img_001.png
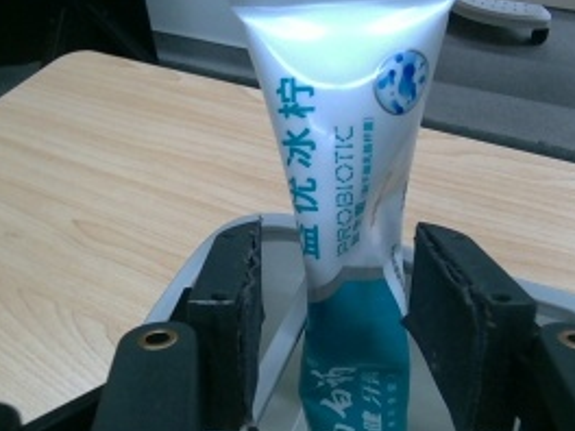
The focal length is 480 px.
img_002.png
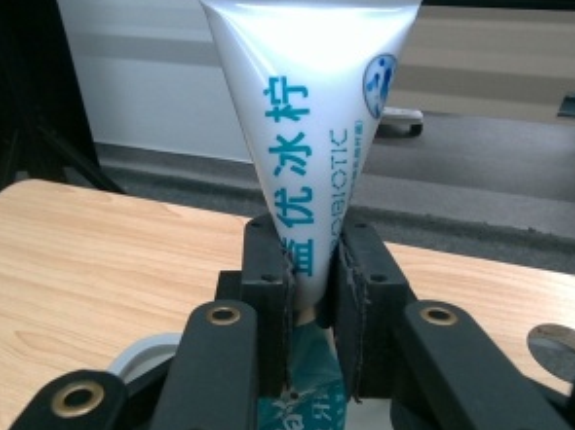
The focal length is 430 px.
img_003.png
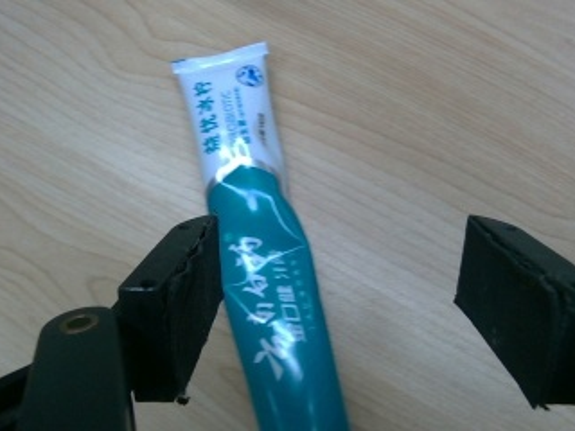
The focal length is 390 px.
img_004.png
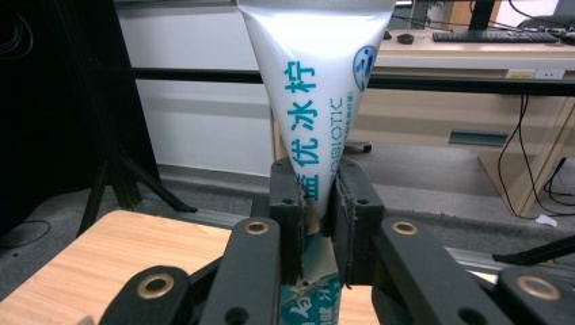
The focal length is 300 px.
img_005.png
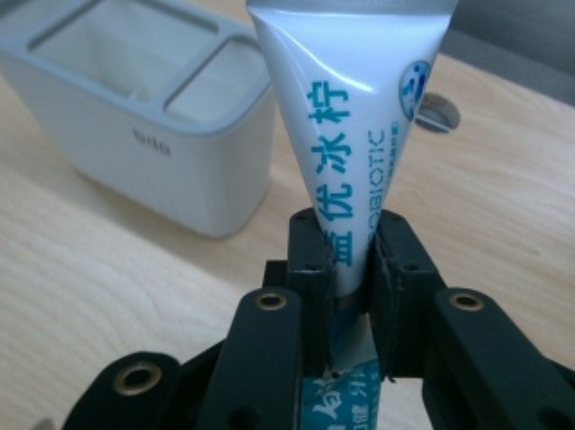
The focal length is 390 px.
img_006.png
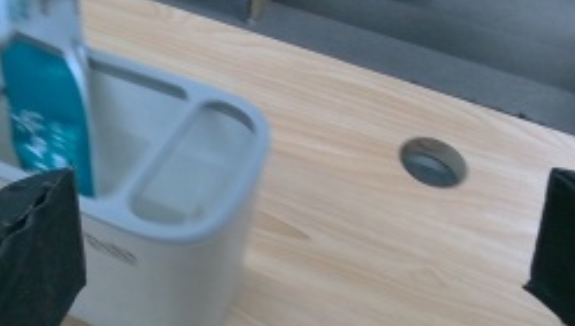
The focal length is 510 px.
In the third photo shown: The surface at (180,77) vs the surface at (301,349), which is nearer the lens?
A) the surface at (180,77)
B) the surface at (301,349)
B
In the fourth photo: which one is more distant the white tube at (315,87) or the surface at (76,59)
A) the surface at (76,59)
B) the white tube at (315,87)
A
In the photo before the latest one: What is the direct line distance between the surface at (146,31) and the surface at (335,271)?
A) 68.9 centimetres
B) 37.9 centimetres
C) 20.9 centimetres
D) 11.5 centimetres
C
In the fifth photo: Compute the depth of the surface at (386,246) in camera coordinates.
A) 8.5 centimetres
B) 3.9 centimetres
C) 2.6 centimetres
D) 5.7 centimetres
A
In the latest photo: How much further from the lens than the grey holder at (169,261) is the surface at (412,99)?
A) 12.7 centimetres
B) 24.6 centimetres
B
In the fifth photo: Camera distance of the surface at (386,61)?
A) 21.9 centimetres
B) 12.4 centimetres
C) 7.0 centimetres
C
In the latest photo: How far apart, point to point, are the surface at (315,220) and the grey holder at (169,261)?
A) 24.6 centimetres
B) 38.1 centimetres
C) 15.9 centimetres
C
